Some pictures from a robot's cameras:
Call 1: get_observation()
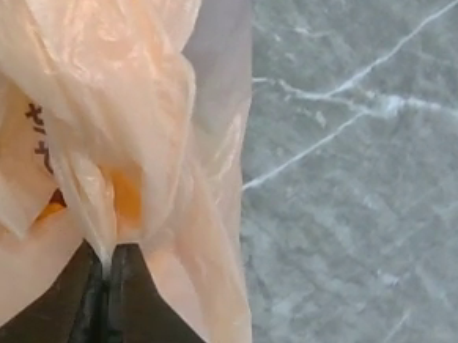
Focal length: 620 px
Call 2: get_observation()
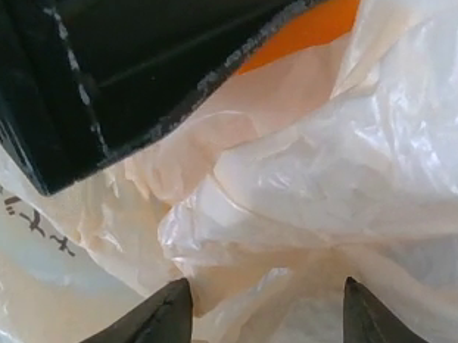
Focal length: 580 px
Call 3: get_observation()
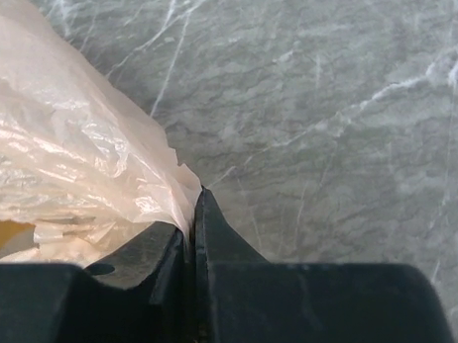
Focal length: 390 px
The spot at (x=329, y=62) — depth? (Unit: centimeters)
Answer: 30.6 centimetres
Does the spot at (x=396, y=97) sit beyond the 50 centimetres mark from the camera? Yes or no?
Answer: no
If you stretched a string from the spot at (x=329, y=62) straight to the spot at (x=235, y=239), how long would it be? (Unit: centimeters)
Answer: 24.6 centimetres
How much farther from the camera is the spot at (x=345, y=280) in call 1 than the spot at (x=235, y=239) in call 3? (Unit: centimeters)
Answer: 27.0 centimetres
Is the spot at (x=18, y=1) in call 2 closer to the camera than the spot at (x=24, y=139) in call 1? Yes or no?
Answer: yes
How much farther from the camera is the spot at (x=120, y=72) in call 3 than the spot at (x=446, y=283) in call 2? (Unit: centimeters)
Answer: 19.4 centimetres
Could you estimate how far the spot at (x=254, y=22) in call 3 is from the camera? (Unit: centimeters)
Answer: 32.8 centimetres
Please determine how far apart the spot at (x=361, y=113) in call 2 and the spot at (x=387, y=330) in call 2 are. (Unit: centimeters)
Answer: 4.9 centimetres
